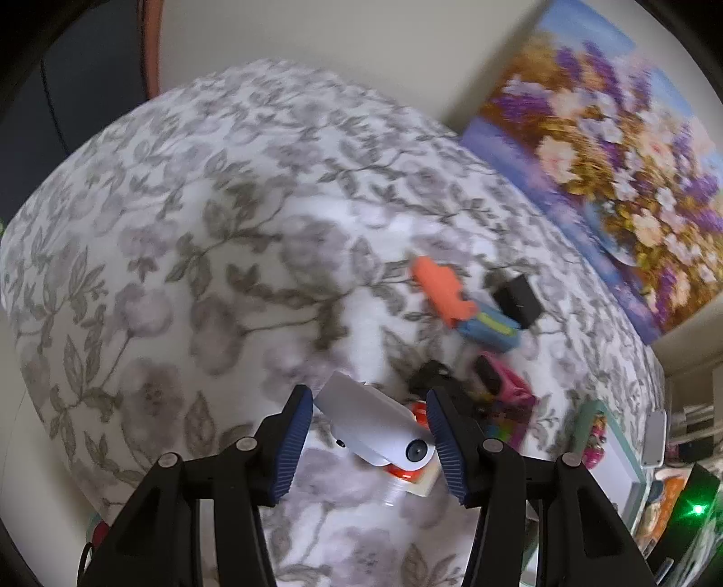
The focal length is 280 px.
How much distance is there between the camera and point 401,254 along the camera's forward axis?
0.26 m

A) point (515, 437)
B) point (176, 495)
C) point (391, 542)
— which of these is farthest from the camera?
point (515, 437)

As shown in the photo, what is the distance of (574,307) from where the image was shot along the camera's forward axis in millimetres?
309

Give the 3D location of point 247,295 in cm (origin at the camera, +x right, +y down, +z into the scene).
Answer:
(-9.4, -1.8, 20.7)

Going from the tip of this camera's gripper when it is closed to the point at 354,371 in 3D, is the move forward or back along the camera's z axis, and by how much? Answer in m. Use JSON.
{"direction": "forward", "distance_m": 0.079}

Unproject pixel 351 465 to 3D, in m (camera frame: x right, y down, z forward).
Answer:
(-0.011, 0.107, 0.183)

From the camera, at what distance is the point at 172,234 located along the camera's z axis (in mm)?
205

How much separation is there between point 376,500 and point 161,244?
28.5 cm

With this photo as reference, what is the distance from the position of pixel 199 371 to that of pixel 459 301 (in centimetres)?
22.0

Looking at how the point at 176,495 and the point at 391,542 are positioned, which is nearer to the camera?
the point at 176,495

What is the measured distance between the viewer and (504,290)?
256 millimetres

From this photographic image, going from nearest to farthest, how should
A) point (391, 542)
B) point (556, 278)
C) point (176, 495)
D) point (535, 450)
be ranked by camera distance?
point (176, 495) → point (391, 542) → point (535, 450) → point (556, 278)

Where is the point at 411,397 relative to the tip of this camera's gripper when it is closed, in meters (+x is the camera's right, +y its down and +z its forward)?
(0.037, 0.029, 0.084)

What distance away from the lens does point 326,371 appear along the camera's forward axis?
0.668 ft

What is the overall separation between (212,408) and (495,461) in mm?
182

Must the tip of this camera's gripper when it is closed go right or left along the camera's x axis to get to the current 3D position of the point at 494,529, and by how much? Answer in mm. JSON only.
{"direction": "right", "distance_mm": 28}

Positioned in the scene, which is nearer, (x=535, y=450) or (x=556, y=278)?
(x=535, y=450)

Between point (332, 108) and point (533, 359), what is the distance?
446 mm

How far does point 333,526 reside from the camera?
0.528 ft

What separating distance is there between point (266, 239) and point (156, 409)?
17.0 centimetres

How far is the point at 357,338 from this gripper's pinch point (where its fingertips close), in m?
0.09

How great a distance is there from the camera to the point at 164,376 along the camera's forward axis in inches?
6.52

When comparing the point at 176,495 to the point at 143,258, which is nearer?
the point at 176,495

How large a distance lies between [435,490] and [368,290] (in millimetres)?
179

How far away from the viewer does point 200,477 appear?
0.06 m

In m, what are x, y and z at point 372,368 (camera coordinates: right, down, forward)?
(0.005, 0.039, 0.214)

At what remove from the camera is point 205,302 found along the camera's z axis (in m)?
0.19
